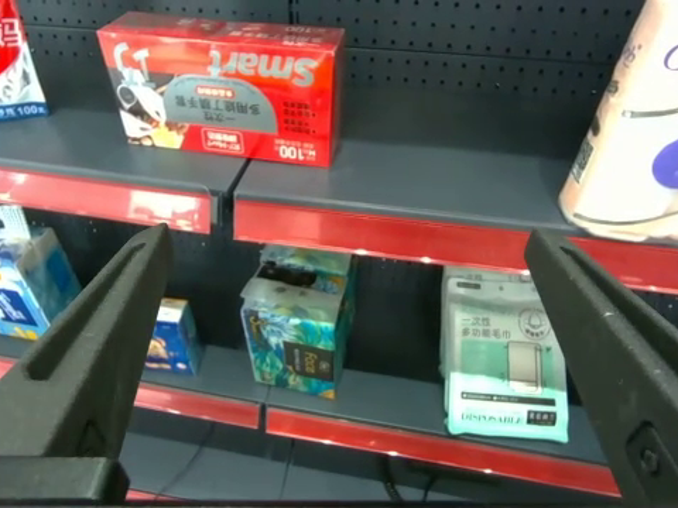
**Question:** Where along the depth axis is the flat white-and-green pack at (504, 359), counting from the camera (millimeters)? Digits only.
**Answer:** 698

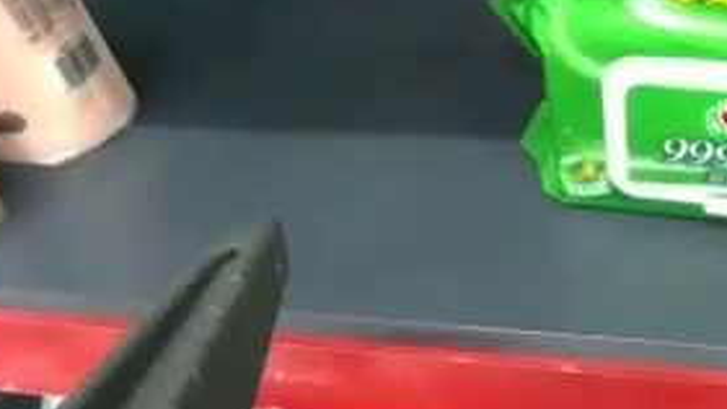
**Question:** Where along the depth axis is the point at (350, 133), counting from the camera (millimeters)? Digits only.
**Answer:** 484

